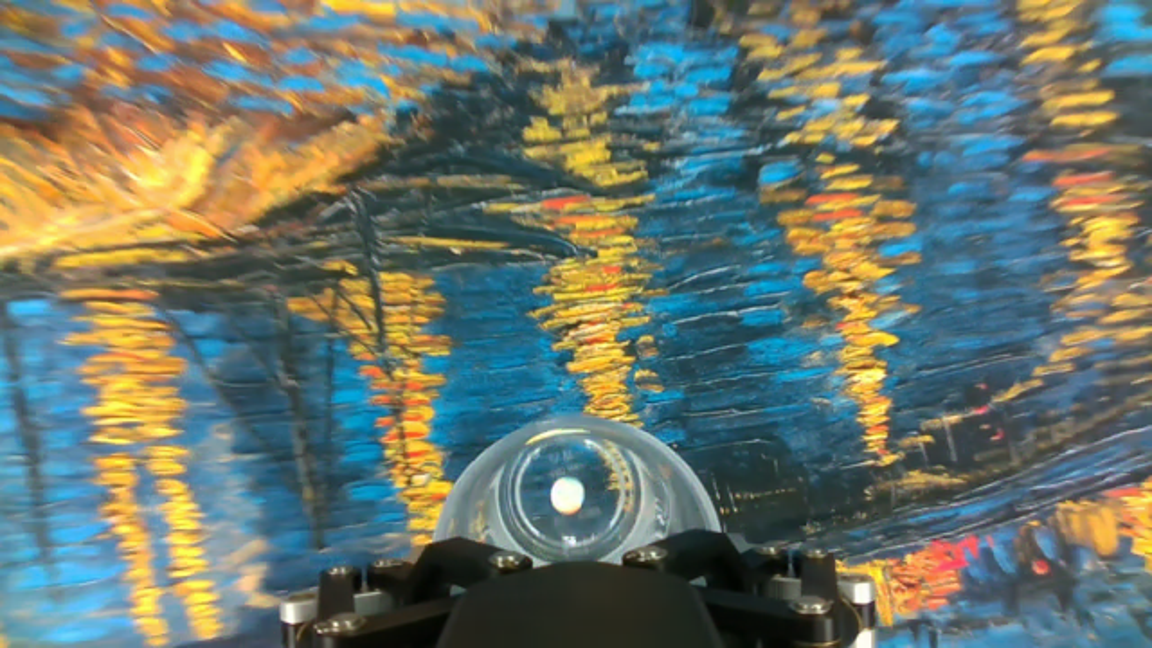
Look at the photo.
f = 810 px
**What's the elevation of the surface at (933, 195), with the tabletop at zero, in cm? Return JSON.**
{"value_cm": 0.0}

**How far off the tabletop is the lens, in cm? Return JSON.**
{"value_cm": 44.5}

